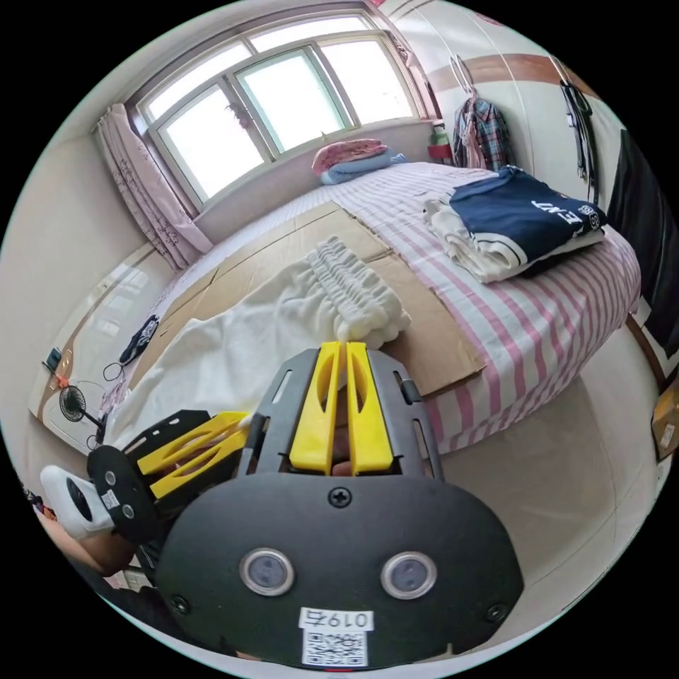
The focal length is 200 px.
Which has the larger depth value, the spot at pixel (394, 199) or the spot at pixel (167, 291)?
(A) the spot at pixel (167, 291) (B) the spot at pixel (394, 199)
(A) the spot at pixel (167, 291)
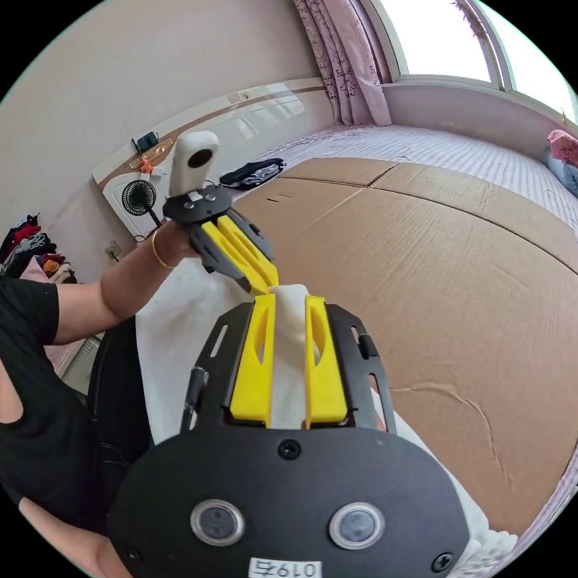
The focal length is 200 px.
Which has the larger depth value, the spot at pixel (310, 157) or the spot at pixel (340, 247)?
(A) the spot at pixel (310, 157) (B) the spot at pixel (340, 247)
(A) the spot at pixel (310, 157)
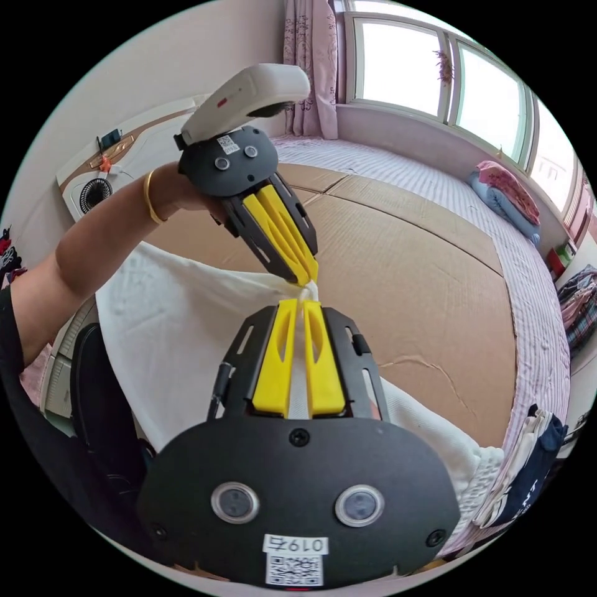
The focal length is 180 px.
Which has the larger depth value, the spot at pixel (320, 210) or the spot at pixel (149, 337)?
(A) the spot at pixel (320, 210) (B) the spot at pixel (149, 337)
(A) the spot at pixel (320, 210)
